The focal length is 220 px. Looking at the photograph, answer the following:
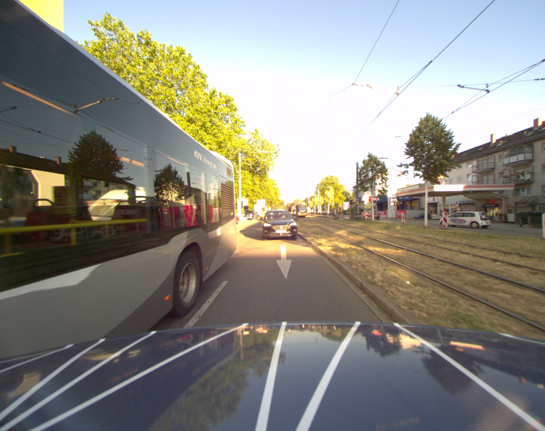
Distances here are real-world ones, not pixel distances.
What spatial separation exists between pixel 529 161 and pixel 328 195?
32304mm

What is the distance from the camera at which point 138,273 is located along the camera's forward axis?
2.34 metres

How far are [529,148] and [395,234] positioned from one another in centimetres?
3455

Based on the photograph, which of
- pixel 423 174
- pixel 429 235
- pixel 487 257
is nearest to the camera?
pixel 487 257

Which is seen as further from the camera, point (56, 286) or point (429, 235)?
point (429, 235)

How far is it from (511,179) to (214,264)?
157 feet

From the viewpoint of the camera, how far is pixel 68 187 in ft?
13.9

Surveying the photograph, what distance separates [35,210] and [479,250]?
42.6 ft

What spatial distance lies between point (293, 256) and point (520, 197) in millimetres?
43915

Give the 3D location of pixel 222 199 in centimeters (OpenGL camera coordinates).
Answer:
(-123, 42, -553)

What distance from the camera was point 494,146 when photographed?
37164 millimetres

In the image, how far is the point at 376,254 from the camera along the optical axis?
8.06 m

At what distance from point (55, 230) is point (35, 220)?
0.40 metres

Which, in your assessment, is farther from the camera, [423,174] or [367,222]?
[367,222]

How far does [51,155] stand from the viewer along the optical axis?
3300mm

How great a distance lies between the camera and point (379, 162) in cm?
2381

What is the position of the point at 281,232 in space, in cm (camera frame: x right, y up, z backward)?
(50, -91, -1135)

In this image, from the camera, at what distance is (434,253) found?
7.97m

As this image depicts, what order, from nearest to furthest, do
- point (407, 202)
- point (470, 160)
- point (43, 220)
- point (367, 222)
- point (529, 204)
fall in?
point (43, 220)
point (367, 222)
point (529, 204)
point (470, 160)
point (407, 202)

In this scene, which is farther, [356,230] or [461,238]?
[356,230]

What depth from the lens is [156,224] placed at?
329cm

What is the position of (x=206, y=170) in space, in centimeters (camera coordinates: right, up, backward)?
(-127, 88, -433)

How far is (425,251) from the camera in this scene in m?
8.54
